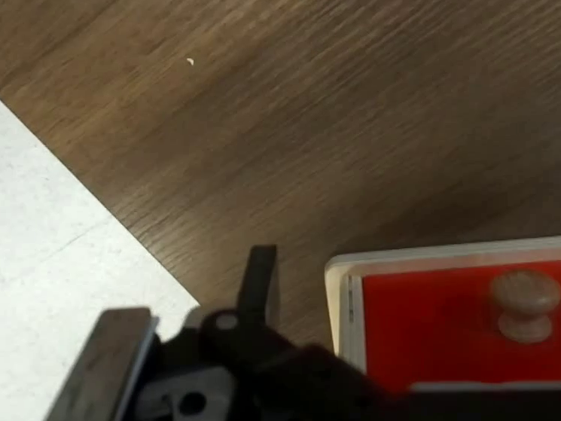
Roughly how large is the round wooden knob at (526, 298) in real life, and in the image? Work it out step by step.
Actual size ≈ 2.5 cm
Edges: (526, 269), (526, 343)
Apparent size = 343 - 269 = 74 px
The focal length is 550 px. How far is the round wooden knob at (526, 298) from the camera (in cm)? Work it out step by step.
Depth = focal length · actual size / apparent size = 550 · 2.5 / 74 = 18.6 cm
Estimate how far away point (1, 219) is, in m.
1.095
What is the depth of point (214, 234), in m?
0.255
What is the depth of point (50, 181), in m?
1.057
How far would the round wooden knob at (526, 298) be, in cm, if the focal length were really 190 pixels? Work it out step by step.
Depth = focal length · actual size / apparent size = 190 · 2.5 / 74 = 6.4 cm
